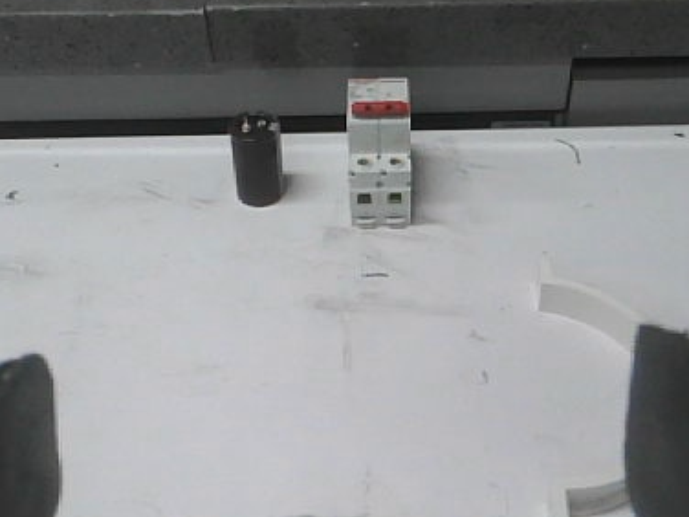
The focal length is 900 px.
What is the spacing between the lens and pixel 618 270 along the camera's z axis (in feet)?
1.621

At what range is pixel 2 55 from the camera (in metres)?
0.553

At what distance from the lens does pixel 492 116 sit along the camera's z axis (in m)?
0.596

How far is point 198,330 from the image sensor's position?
0.473 metres

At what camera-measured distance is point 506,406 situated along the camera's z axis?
17.09 inches

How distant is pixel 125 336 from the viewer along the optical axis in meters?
0.473

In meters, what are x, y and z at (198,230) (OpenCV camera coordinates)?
(-0.086, -0.017, 0.529)

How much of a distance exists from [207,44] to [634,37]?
0.845 feet

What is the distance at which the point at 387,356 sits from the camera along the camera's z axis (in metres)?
0.457

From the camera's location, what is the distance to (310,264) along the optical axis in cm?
50.6

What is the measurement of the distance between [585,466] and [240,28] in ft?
1.024

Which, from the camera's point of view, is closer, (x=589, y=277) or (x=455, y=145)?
(x=589, y=277)

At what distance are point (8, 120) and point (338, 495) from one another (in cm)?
35.6

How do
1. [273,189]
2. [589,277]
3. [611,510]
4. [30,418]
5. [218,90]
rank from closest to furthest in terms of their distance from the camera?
[30,418]
[611,510]
[589,277]
[273,189]
[218,90]

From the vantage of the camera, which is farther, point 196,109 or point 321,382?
point 196,109

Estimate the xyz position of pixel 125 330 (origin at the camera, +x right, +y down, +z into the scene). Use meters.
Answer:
(-0.114, 0.037, 0.475)

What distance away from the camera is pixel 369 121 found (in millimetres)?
490

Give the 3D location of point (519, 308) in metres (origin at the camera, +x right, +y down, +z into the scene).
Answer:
(0.091, 0.026, 0.477)

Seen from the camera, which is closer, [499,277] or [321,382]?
[321,382]

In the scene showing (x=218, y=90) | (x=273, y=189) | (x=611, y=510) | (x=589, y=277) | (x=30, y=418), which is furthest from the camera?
(x=218, y=90)

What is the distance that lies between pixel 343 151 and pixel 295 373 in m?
0.180

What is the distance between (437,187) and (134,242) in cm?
18.3

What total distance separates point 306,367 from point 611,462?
0.147m
